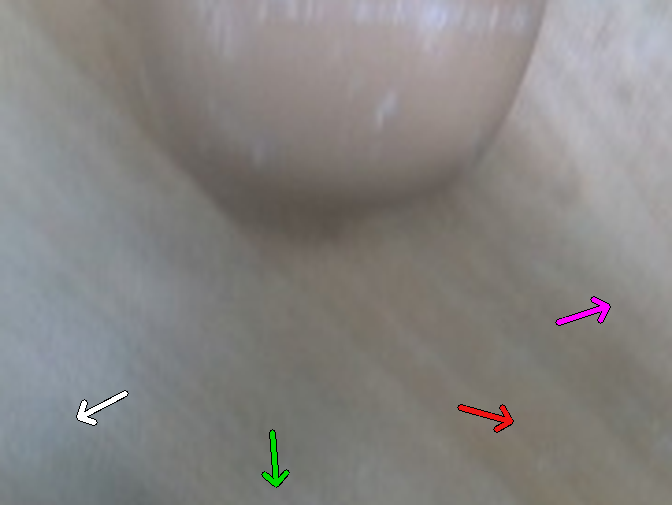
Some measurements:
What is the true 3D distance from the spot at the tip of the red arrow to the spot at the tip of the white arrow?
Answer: 75 mm.
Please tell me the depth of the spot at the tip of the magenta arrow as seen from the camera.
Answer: 140 mm.
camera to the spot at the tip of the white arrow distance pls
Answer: 141 mm.
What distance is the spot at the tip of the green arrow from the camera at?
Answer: 146 mm.
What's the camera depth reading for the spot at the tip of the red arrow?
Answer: 145 mm.
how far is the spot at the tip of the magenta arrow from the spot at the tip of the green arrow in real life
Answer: 66 mm.
